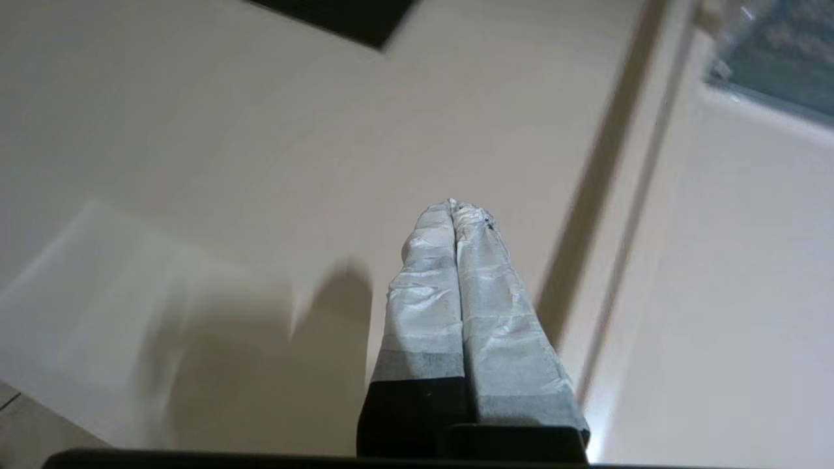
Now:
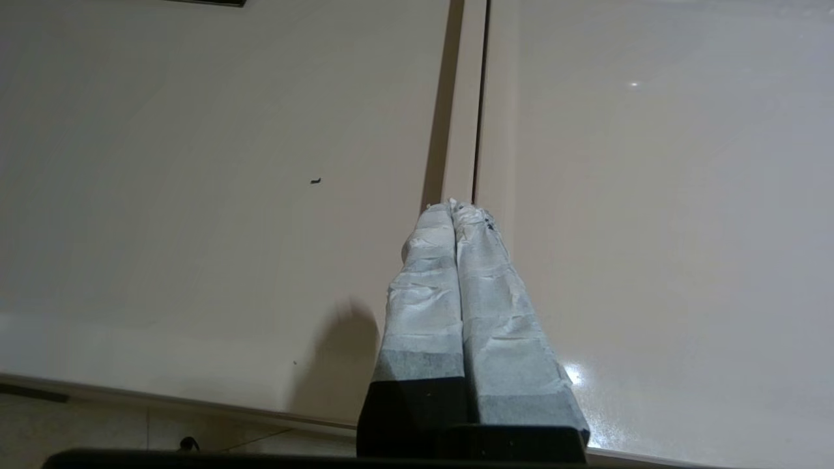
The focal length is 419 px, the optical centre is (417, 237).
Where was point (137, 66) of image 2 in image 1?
[261, 100]
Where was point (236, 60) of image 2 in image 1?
[359, 119]
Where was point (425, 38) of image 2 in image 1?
[568, 142]
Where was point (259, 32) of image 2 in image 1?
[391, 89]
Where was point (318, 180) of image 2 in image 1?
hidden
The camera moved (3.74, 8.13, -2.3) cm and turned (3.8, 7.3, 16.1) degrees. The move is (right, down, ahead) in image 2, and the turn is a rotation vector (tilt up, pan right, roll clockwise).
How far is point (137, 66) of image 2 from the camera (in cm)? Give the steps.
In image 1: (261, 100)
Lens distortion: small
With the camera's turn undone = (261, 100) rotated by (-3.8, -7.3, -16.1) degrees = (170, 180)
Disparity in y = 180 − 66 = 114 px
Pixels from centre = 180 − 237 = -57 px
Depth = (focal length × move down − pixels from centre × move ahead) ÷ disparity = (419 × 8.13 − (-57) × (-2.3)) ÷ 114 = (3406.47 − 131.1) ÷ 114 = 3275.37 ÷ 114 = 28.7 cm
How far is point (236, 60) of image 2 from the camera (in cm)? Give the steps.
In image 1: (359, 119)
Lens distortion: small
With the camera's turn undone = (359, 119) rotated by (-3.8, -7.3, -16.1) degrees = (278, 173)
Disparity in y = 173 − 60 = 113 px
Pixels from centre = 173 − 237 = -64 px
Depth = (focal length × move down − pixels from centre × move ahead) ÷ disparity = (419 × 8.13 − (-64) × (-2.3)) ÷ 113 = (3406.47 − 147.2) ÷ 113 = 3259.27 ÷ 113 = 28.8 cm
